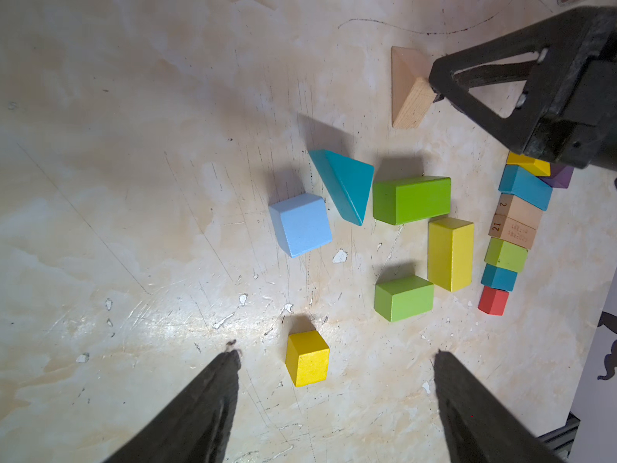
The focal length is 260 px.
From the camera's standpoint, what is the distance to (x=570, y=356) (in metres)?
0.47

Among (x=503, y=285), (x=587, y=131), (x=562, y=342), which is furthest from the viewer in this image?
(x=562, y=342)

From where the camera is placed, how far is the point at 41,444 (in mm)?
163

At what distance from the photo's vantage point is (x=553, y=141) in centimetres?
13.7

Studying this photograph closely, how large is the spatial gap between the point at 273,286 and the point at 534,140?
0.620 feet

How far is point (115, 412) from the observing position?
0.572ft

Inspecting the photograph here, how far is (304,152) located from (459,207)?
182 mm

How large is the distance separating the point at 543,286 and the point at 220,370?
48.2 cm

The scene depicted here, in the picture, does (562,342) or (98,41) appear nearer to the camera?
(98,41)

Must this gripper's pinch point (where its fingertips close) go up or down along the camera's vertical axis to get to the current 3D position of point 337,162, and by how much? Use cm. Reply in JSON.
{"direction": "up", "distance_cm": 8.9}

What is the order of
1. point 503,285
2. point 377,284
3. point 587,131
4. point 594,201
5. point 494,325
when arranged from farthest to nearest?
point 594,201 > point 494,325 > point 503,285 > point 377,284 > point 587,131

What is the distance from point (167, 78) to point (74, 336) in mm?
144

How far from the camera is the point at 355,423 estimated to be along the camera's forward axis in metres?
0.26

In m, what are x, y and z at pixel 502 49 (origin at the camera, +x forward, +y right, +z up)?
(0.140, 0.115, 0.101)

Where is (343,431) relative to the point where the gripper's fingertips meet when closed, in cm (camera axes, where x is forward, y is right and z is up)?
(16.1, 2.6, -13.6)

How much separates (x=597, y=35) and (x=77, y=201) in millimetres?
273

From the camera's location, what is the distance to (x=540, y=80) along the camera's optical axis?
12.7 centimetres

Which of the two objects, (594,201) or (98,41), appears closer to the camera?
(98,41)

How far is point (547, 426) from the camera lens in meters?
0.48

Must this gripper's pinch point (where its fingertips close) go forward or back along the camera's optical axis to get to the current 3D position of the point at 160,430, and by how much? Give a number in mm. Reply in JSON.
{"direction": "back", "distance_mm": 30}

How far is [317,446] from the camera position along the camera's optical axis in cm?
24.8

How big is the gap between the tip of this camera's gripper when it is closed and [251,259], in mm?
106

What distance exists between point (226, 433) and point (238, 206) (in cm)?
11.6

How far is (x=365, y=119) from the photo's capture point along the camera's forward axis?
199 millimetres

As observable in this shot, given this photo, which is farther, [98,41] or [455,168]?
[455,168]

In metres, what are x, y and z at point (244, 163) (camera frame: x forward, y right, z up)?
(0.172, -0.041, 0.042)

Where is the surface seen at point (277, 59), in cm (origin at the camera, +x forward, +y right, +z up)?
(16.6, -2.0, 10.5)
